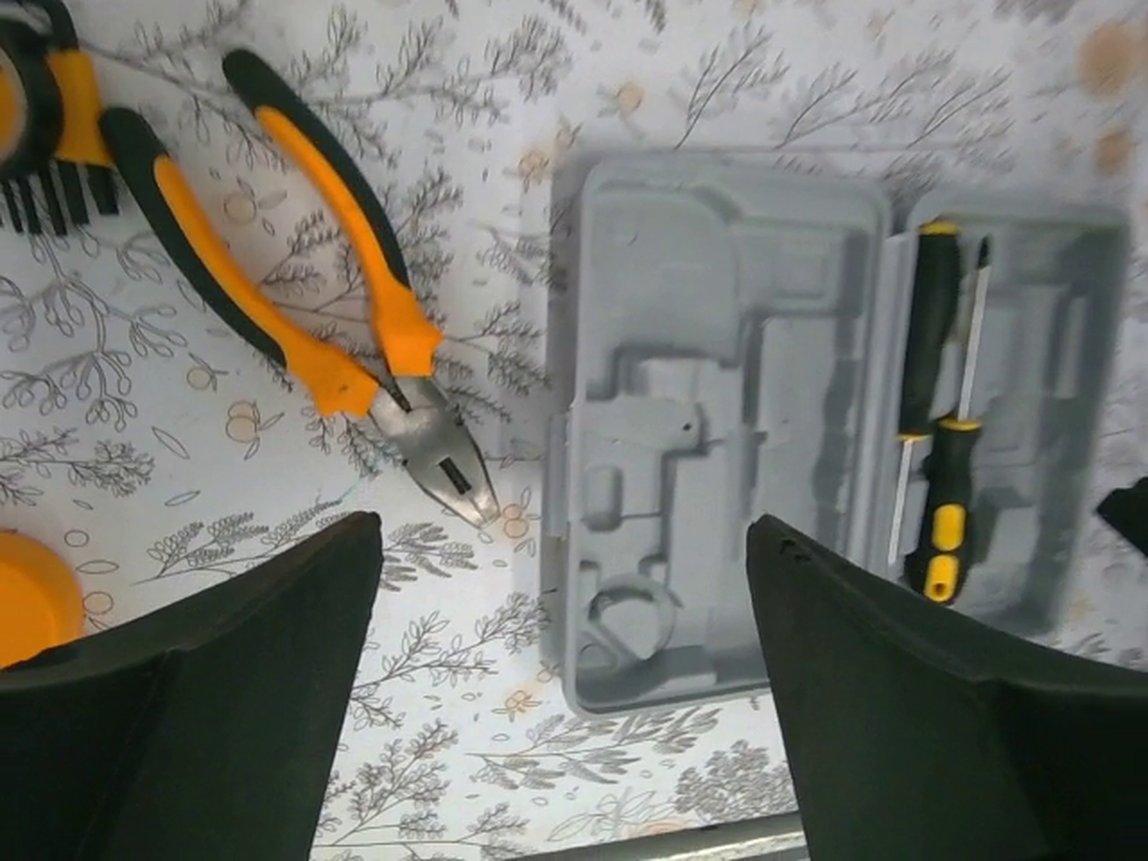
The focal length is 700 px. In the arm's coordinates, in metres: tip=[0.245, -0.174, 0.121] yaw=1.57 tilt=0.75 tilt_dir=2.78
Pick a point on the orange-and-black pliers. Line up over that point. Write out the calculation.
Orange-and-black pliers: pixel (330, 373)
Going straight down, the gripper lands at: (480, 446)
Offset right in the image ≈ -0.046 m
Offset up in the image ≈ 0.026 m
Image right, in the arm's axes = (cos(yaw), sin(yaw)) = (cos(1.57), sin(1.57)) = (0.001, 1.000)
Image up, in the arm's axes = (-sin(yaw), cos(yaw)) = (-1.000, 0.001)
Move = offset right · image right + offset up · image up = -0.046 · (0.001, 1.000) + 0.026 · (-1.000, 0.001) = (-0.026, -0.046) m
New position = tip + move = (0.245, -0.174) + (-0.026, -0.046) = (0.219, -0.220) m
Distance to move = √((-0.026)² + (-0.046)²) = 0.053 m
Lined up already (within 0.02 m)? 0.053 ≥ 0.02, so no
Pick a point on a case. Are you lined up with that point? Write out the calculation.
Case: pixel (718, 359)
Going straight down, the gripper lands at: (480, 446)
Offset right in the image ≈ 0.092 m
Offset up in the image ≈ 0.026 m
Image right, in the arm's axes = (cos(yaw), sin(yaw)) = (cos(1.57), sin(1.57)) = (0.001, 1.000)
Image up, in the arm's axes = (-sin(yaw), cos(yaw)) = (-1.000, 0.001)
Move = offset right · image right + offset up · image up = 0.092 · (0.001, 1.000) + 0.026 · (-1.000, 0.001) = (-0.026, 0.092) m
New position = tip + move = (0.245, -0.174) + (-0.026, 0.092) = (0.219, -0.082) m
Distance to move = √((-0.026)² + 0.092²) = 0.096 m
Lined up (within 0.02 m)? 0.096 ≥ 0.02, so no
